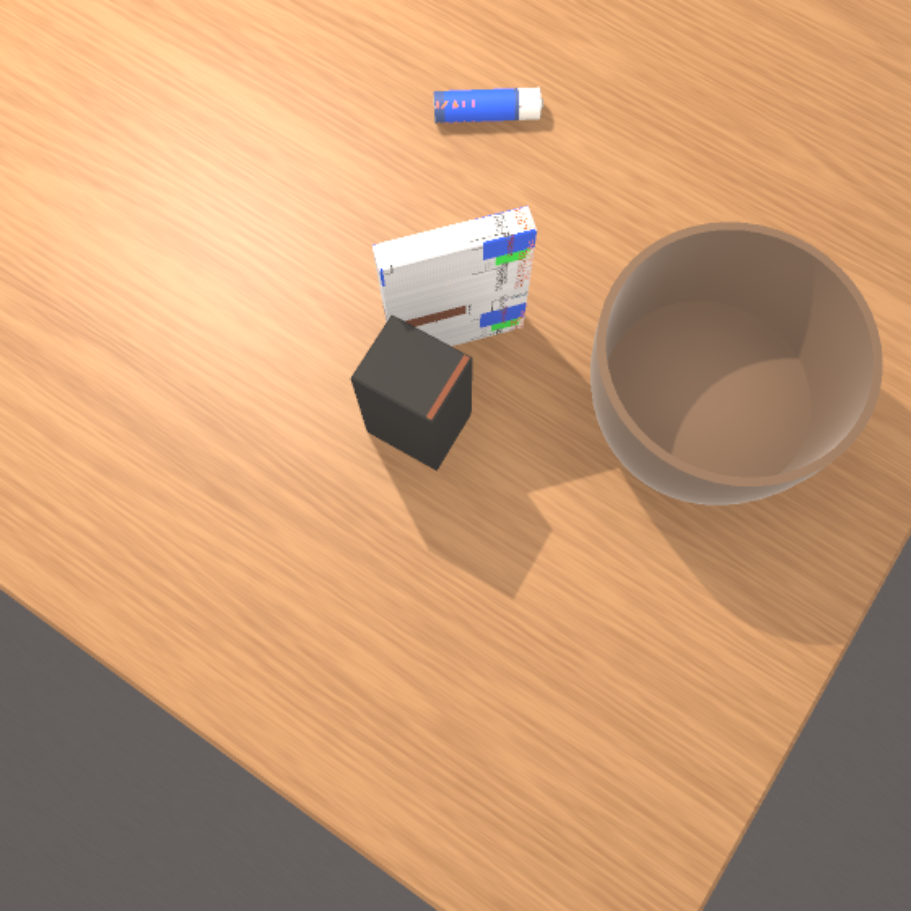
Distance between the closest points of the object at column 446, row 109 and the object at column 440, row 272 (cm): 9.4
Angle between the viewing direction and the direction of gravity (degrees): 16
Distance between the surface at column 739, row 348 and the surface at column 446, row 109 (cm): 17.4
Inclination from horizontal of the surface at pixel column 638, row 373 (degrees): 0
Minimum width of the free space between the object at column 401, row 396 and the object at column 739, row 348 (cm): 4.7
